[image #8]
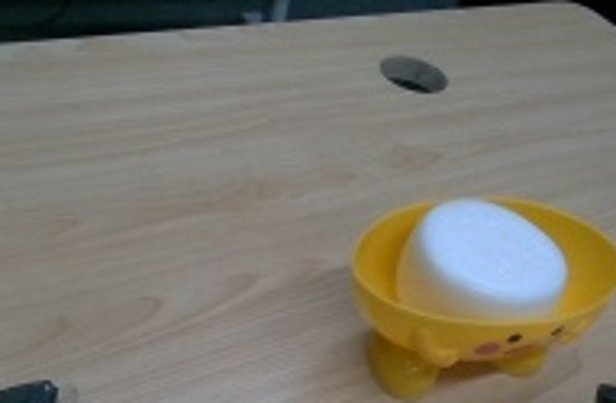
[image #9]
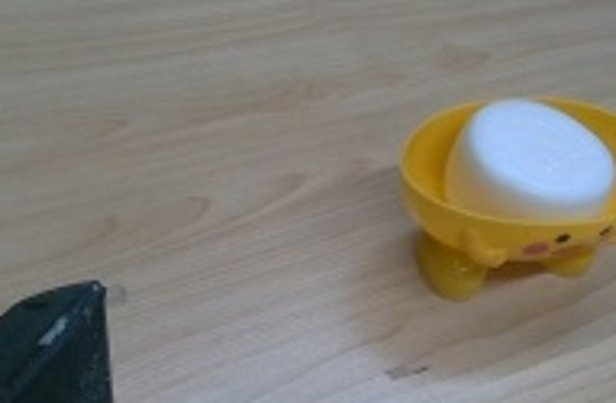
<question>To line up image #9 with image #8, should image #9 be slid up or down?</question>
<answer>down</answer>
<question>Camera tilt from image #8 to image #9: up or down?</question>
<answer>down</answer>
